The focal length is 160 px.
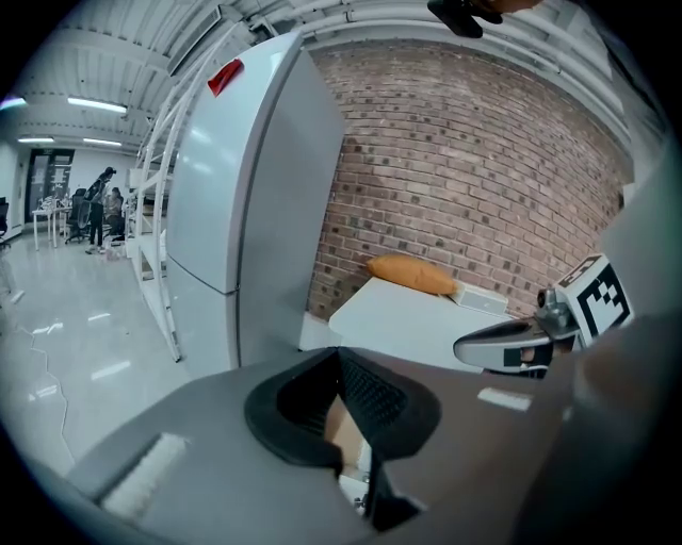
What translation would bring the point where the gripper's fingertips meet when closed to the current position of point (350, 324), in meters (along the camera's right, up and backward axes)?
(0.015, -0.048, -0.180)

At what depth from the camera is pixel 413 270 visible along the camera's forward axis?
60.9cm

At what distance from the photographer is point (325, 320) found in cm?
97.1

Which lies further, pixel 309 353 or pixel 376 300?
pixel 376 300

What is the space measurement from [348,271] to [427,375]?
82.0cm

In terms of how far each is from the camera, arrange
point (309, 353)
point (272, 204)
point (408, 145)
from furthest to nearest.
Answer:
point (408, 145) → point (272, 204) → point (309, 353)

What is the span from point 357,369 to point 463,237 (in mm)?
851

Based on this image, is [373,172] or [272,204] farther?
[373,172]

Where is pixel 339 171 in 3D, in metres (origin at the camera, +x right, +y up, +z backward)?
(0.010, 0.551, -0.815)

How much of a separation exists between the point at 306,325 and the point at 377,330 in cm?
80.6

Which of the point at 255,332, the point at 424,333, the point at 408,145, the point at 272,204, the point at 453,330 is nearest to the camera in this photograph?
the point at 424,333

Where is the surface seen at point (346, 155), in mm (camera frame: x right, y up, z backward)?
(52, 640, -785)

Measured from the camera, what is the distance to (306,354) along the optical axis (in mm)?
94

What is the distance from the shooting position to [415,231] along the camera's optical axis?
73.1 cm

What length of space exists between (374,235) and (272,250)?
1.687 feet

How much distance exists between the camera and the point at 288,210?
527 millimetres

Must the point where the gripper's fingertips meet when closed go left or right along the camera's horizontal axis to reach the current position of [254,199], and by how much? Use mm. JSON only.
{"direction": "left", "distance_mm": 228}

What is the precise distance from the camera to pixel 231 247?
13.76 inches

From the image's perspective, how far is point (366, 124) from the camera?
716 millimetres

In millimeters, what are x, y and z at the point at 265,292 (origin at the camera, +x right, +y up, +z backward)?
(-258, -79, -547)

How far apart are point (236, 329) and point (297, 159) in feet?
1.97

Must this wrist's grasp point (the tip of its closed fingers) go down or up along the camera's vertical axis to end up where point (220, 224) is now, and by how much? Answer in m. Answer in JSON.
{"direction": "up", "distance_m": 0.166}

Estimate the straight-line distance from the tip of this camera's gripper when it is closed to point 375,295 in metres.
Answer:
0.38

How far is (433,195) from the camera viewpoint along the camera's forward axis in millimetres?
673

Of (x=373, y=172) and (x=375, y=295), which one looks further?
(x=373, y=172)

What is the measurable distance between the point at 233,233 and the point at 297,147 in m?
0.36

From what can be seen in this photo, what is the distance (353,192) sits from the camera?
807mm
